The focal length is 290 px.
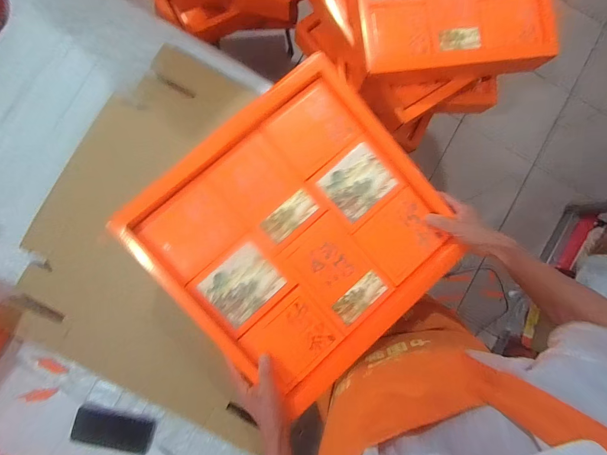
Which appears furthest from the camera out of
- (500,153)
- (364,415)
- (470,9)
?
(500,153)

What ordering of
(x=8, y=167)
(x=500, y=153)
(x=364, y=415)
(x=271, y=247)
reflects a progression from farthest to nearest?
(x=500, y=153) > (x=8, y=167) > (x=271, y=247) > (x=364, y=415)

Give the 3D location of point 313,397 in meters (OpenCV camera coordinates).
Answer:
(0.016, 0.256, 0.446)

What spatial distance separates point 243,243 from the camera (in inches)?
17.88

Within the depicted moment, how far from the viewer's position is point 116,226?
16.39 inches

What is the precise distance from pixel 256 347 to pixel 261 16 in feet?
2.680

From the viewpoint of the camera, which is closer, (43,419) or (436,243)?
(436,243)

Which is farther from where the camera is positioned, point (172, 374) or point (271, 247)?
point (172, 374)

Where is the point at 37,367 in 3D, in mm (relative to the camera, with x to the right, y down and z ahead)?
(-588, 310, 661)

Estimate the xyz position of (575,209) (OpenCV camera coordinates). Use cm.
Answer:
(128.1, -8.6, 136.9)

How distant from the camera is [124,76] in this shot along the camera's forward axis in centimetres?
69.6

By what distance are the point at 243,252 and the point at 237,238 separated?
23 millimetres

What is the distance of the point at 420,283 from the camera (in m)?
0.479

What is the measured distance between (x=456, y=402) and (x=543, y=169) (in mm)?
1647

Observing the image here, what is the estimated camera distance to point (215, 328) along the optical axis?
44.0 centimetres

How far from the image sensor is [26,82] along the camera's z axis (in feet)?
2.219

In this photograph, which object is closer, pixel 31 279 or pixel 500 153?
pixel 31 279

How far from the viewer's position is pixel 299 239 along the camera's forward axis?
0.460 metres

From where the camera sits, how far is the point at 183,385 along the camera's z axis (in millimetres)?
676

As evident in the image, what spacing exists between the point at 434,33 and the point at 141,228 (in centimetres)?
67.1

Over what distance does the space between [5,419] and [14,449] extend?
0.232ft

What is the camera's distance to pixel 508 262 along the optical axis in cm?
42.6

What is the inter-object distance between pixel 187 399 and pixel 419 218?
0.634 meters
